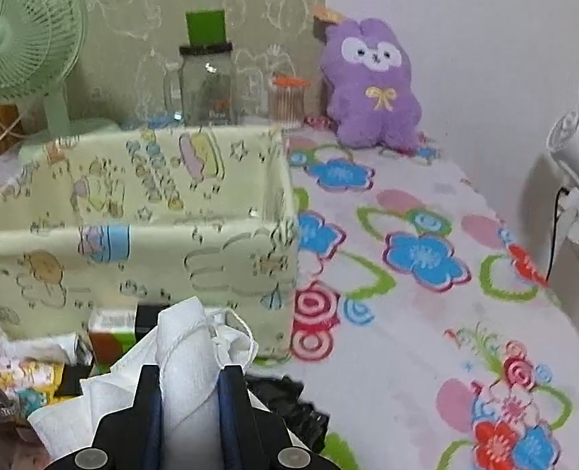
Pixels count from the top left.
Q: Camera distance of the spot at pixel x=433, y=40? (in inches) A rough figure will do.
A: The camera is 25 inches from the spot at pixel x=433, y=40.
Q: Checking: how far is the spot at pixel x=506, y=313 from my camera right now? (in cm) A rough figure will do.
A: It's roughly 30 centimetres from the lens.
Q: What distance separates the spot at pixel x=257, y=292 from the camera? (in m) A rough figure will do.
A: Estimated at 0.22 metres.
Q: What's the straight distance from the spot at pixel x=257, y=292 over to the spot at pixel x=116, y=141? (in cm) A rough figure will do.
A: The distance is about 19 centimetres.
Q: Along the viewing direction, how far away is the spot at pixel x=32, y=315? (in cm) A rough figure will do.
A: Depth: 21 centimetres.
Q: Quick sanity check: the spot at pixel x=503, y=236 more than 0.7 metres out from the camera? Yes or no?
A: no
